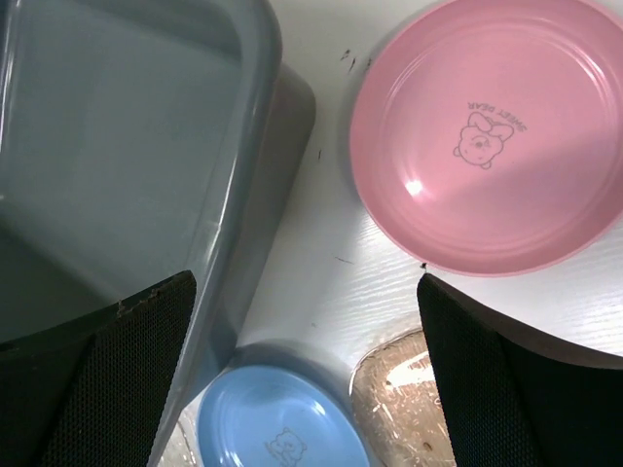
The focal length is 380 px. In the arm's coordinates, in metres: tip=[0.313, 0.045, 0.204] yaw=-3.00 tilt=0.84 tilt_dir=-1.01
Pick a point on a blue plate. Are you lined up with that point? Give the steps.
Blue plate: pixel (265, 415)
Spot straight below the gripper: (404, 231)
Offset right in the image ~ -0.143 m
Offset up in the image ~ -0.203 m
Image right, in the arm's axes = (cos(yaw), sin(yaw)) = (cos(-3.00), sin(-3.00)) = (-0.990, -0.141)
Image up, in the arm's axes = (-sin(yaw), cos(yaw)) = (0.141, -0.990)
Move = offset right * image right + offset up * image up = -0.143 * (-0.990, -0.141) + (-0.203) * (0.141, -0.990) = (0.113, 0.221) m
New position = tip + move = (0.313, 0.045) + (0.113, 0.221) = (0.426, 0.266) m
Length of the move = sqrt(0.113**2 + 0.221**2) = 0.248 m
Lined up (within 0.02 m)? 0.248 >= 0.02, so no
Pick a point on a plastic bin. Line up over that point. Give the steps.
Plastic bin: pixel (157, 121)
Spot straight below the gripper: (404, 231)
Offset right in the image ~ -0.267 m
Offset up in the image ~ 0.105 m
Image right, in the arm's axes = (cos(yaw), sin(yaw)) = (cos(-3.00), sin(-3.00)) = (-0.990, -0.141)
Image up, in the arm's axes = (-sin(yaw), cos(yaw)) = (0.141, -0.990)
Move = offset right * image right + offset up * image up = -0.267 * (-0.990, -0.141) + 0.105 * (0.141, -0.990) = (0.279, -0.066) m
New position = tip + move = (0.313, 0.045) + (0.279, -0.066) = (0.592, -0.021) m
Length of the move = sqrt(0.279**2 + (-0.066)**2) = 0.287 m
Lined up before moving (within 0.02 m)? 0.287 >= 0.02, so no
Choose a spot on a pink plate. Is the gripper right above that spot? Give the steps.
Pink plate: pixel (488, 126)
Spot straight below the gripper: (404, 231)
Offset right in the image ~ 0.058 m
Offset up in the image ~ 0.081 m
Image right, in the arm's axes = (cos(yaw), sin(yaw)) = (cos(-3.00), sin(-3.00)) = (-0.990, -0.141)
Image up, in the arm's axes = (-sin(yaw), cos(yaw)) = (0.141, -0.990)
Move = offset right * image right + offset up * image up = 0.058 * (-0.990, -0.141) + 0.081 * (0.141, -0.990) = (-0.046, -0.088) m
New position = tip + move = (0.313, 0.045) + (-0.046, -0.088) = (0.267, -0.043) m
Length of the move = sqrt((-0.046)**2 + (-0.088)**2) = 0.099 m
Lined up (within 0.02 m)? 0.099 >= 0.02, so no
